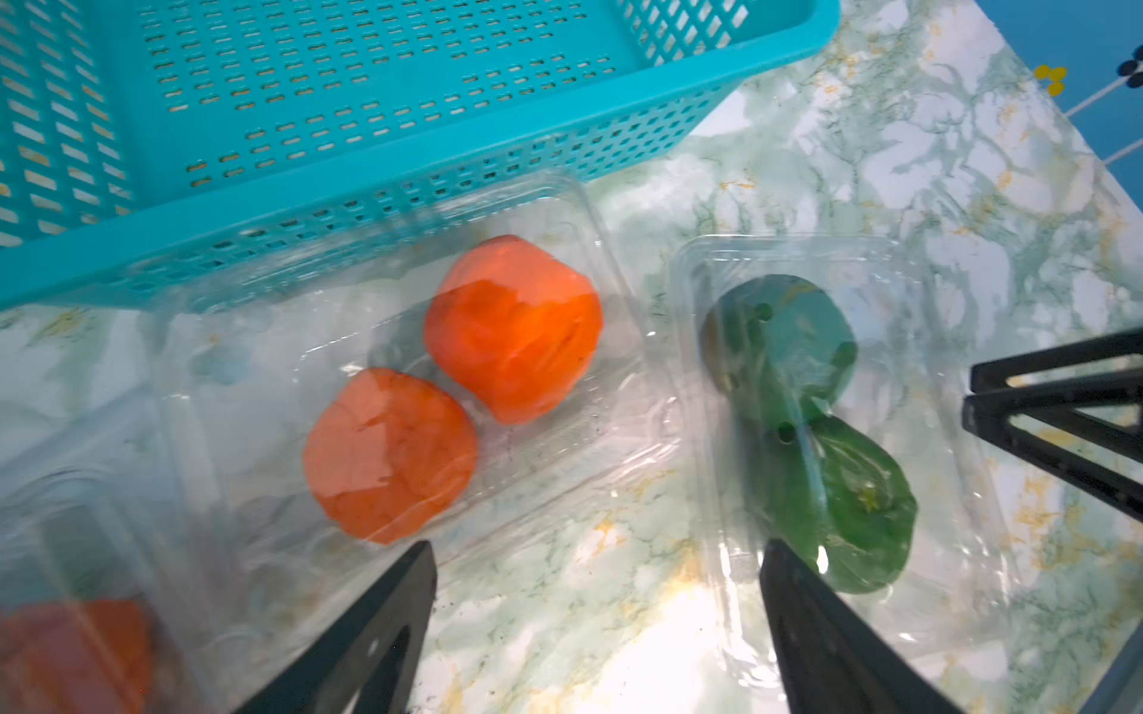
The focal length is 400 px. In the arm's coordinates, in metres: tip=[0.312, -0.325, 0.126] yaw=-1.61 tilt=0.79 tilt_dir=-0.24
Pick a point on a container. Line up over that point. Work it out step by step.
Container: at (264, 335)
Spot straight below the gripper: (546, 511)
Offset right in the picture: about -0.143 m
Offset up in the picture: about 0.078 m
Picture right, in the arm's axes = (cos(yaw), sin(yaw)) = (cos(-1.61), sin(-1.61)) = (-0.039, -0.999)
Picture up, in the arm's axes = (-sin(yaw), cos(yaw)) = (0.999, -0.039)
Move = offset right * picture right + offset up * picture up = -0.143 * (-0.039, -0.999) + 0.078 * (0.999, -0.039) = (0.083, 0.140) m
Goal = tip + move = (0.312, -0.325) + (0.083, 0.140) = (0.395, -0.185) m
Distance to move = sqrt(0.083^2 + 0.140^2) = 0.163 m
Lined up before moving (within 0.02 m)? 0.163 >= 0.02, so no
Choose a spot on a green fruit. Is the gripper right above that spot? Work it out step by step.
Green fruit: at (827, 489)
Spot straight below the gripper: (546, 511)
Offset right in the picture: about 0.119 m
Offset up in the picture: about 0.011 m
Picture right, in the arm's axes = (cos(yaw), sin(yaw)) = (cos(-1.61), sin(-1.61)) = (-0.039, -0.999)
Picture up, in the arm's axes = (-sin(yaw), cos(yaw)) = (0.999, -0.039)
Move = offset right * picture right + offset up * picture up = 0.119 * (-0.039, -0.999) + 0.011 * (0.999, -0.039) = (0.006, -0.119) m
Goal = tip + move = (0.312, -0.325) + (0.006, -0.119) = (0.318, -0.444) m
Distance to move = sqrt(0.006^2 + (-0.119)^2) = 0.119 m
Lined up (within 0.02 m)? 0.119 >= 0.02, so no
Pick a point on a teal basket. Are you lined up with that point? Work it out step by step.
Teal basket: at (212, 132)
Spot straight below the gripper: (546, 511)
Offset right in the picture: about -0.188 m
Offset up in the picture: about 0.183 m
Picture right, in the arm's axes = (cos(yaw), sin(yaw)) = (cos(-1.61), sin(-1.61)) = (-0.039, -0.999)
Picture up, in the arm's axes = (-sin(yaw), cos(yaw)) = (0.999, -0.039)
Move = offset right * picture right + offset up * picture up = -0.188 * (-0.039, -0.999) + 0.183 * (0.999, -0.039) = (0.190, 0.181) m
Goal = tip + move = (0.312, -0.325) + (0.190, 0.181) = (0.502, -0.144) m
Distance to move = sqrt(0.190^2 + 0.181^2) = 0.262 m
Lined up (within 0.02 m)? 0.262 >= 0.02, so no
